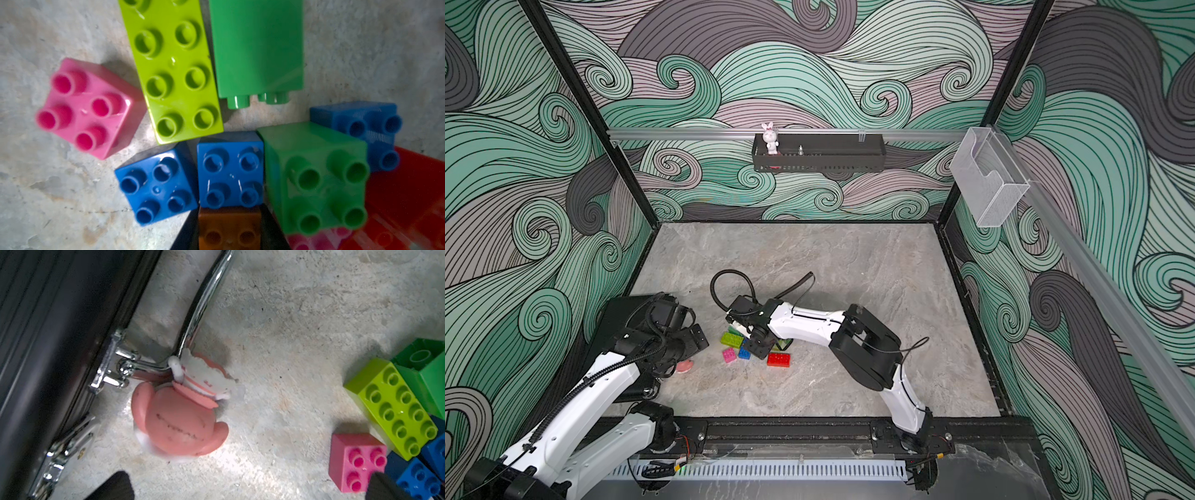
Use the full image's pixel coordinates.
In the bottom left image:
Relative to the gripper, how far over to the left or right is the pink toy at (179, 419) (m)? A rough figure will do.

0.04 metres left.

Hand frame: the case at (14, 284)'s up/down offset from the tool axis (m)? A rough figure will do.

0.06 metres up.

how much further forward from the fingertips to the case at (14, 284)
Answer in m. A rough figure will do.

0.03 metres.

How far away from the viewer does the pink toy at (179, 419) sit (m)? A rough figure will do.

0.13 metres.

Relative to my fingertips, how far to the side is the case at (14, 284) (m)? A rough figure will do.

0.09 metres left.

